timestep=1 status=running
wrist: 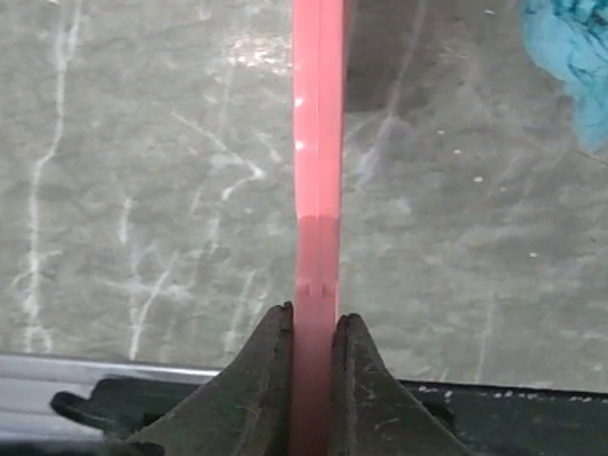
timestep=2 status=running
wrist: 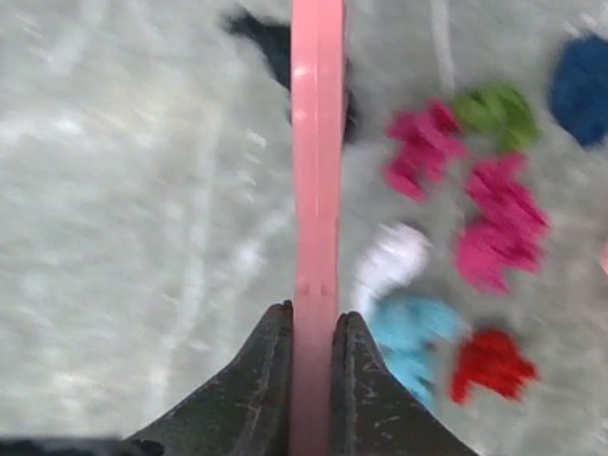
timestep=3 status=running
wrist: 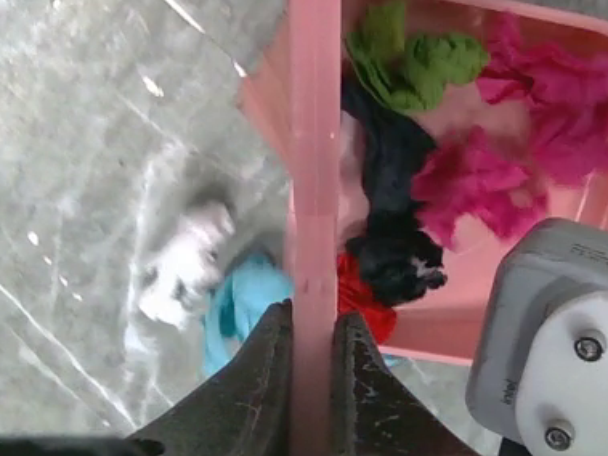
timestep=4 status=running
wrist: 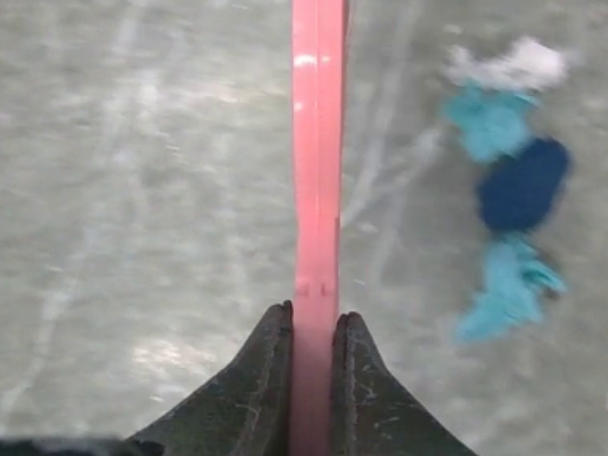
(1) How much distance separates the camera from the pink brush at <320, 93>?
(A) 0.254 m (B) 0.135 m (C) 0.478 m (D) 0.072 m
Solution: B
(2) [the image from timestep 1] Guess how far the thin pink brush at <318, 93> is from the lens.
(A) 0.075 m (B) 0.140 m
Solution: B
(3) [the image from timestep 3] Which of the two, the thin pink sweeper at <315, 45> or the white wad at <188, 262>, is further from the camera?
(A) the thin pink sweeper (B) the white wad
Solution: B
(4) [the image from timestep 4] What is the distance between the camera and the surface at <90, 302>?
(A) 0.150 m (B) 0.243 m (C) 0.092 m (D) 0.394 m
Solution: D
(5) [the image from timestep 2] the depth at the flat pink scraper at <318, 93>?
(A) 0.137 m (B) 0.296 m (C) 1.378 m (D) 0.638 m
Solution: A
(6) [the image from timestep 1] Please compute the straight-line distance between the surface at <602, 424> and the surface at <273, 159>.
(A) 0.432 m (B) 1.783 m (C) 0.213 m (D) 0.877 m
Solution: C
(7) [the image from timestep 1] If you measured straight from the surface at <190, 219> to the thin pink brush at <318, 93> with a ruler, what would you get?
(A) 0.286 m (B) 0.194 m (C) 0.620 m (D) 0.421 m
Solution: B
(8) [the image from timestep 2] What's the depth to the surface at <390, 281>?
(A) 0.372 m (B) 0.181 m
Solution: A
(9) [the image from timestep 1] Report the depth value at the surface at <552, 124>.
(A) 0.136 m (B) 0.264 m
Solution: B
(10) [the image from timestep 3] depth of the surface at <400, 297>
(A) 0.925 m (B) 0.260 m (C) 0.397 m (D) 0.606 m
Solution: B
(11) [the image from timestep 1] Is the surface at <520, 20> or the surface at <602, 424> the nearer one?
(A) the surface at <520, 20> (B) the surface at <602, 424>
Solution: A
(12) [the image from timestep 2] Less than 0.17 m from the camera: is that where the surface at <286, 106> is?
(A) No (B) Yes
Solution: A
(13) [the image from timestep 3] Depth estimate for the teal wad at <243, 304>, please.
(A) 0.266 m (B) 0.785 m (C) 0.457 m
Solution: A
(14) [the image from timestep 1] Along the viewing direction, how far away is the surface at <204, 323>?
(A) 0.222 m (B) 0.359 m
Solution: B
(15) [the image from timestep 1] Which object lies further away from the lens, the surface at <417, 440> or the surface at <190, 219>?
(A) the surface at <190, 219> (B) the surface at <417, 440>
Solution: A
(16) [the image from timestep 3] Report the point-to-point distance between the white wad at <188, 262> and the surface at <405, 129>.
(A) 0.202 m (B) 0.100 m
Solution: B
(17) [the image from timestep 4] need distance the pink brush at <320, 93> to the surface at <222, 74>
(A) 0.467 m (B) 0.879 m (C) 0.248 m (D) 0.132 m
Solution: C
